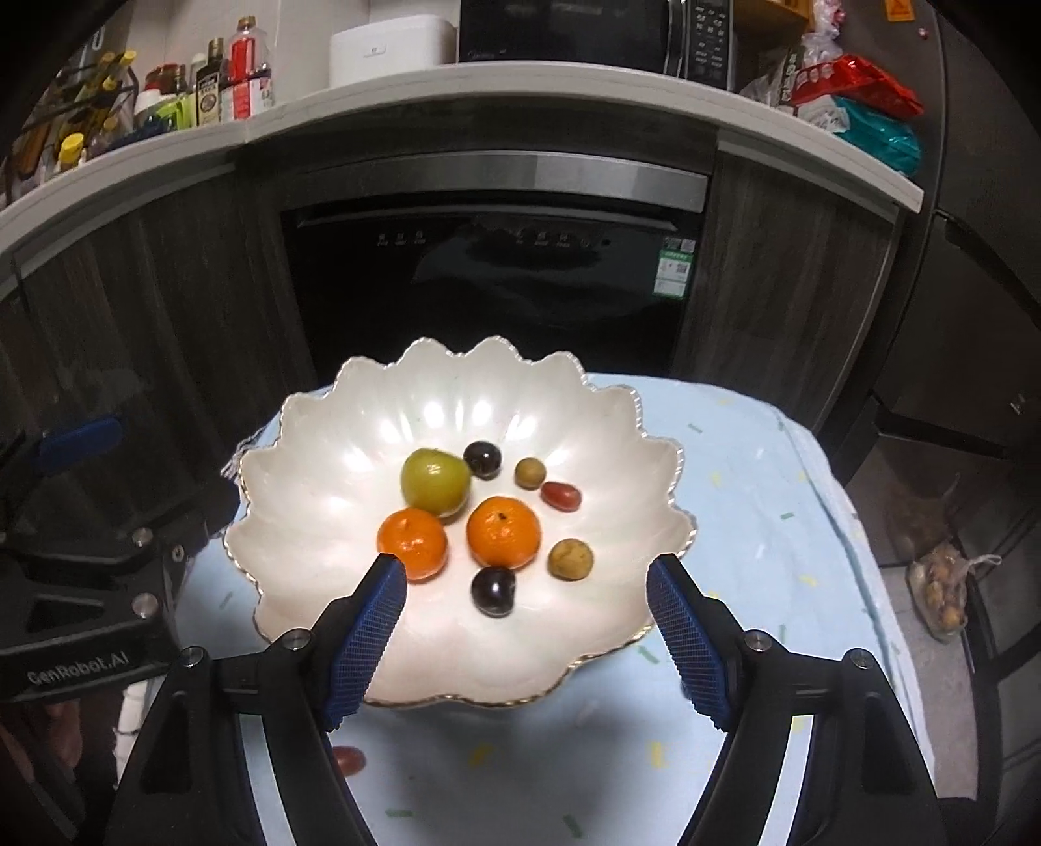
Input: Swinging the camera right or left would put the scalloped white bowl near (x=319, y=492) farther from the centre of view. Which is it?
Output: Right
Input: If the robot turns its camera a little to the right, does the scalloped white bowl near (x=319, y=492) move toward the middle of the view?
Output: No
